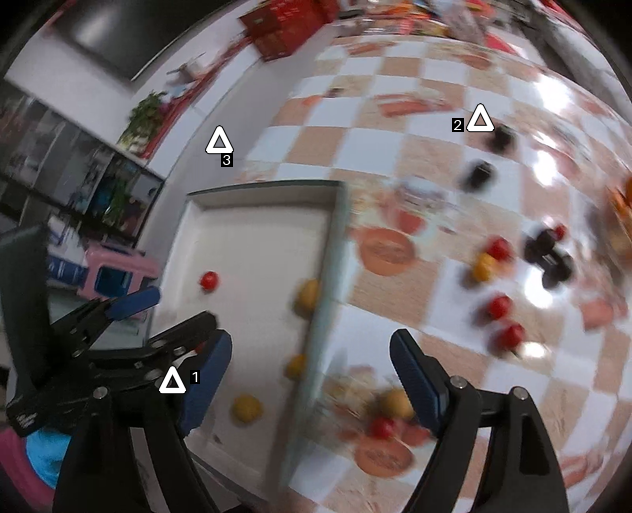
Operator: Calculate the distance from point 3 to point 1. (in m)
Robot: 1.648 m or so.
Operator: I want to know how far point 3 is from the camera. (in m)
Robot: I'd say 1.343 m.
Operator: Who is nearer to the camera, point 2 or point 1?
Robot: Point 1 is in front.
